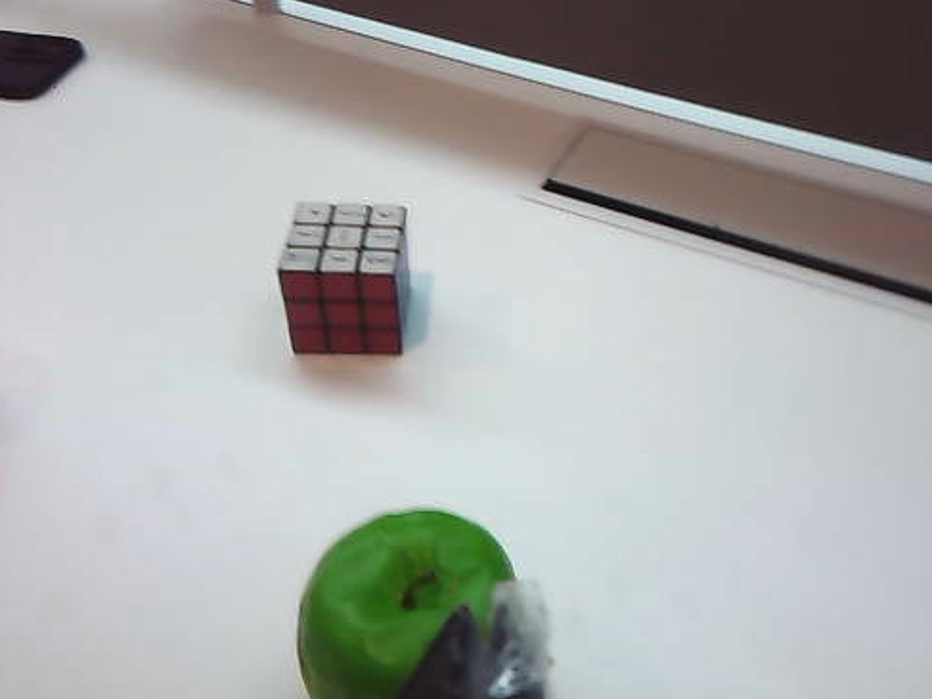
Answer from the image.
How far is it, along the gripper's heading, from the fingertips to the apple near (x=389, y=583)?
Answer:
0.134 m
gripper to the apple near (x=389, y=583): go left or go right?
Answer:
Left
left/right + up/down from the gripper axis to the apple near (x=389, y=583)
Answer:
Left 0.054 m and down 0.158 m
